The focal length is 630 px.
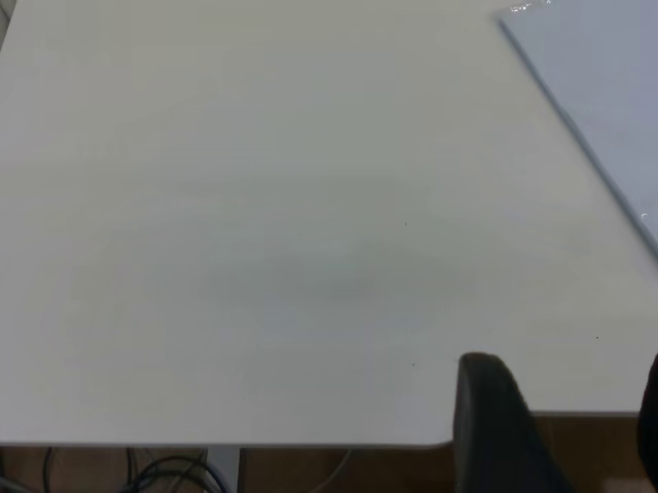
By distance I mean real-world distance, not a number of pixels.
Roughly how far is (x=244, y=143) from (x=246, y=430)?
0.248 metres

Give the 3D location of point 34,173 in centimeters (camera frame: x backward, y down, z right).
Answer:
(-53.9, -6.9, -25.5)

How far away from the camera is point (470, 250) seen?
0.508 metres

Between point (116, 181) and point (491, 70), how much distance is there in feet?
1.157

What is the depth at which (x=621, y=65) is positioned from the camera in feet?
1.939

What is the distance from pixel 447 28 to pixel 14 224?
1.405 feet

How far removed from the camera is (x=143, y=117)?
1.855ft

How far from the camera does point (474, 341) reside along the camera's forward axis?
475mm

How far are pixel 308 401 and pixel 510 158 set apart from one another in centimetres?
27.1

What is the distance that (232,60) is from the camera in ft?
1.955

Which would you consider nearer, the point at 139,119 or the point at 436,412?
the point at 436,412

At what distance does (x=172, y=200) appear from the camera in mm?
528

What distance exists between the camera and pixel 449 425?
0.449 metres

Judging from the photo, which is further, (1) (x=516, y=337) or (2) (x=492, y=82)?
(2) (x=492, y=82)

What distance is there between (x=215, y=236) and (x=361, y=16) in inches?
10.75

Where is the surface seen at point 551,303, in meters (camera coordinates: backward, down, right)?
(-0.489, 0.038, 0.166)

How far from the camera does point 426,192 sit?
0.533m

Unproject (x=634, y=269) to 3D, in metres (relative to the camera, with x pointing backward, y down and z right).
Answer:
(-0.502, 0.012, 0.236)

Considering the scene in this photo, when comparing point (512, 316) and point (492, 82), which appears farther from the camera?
point (492, 82)

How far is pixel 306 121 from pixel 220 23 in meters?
0.145

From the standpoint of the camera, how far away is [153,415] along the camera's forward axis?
0.450m
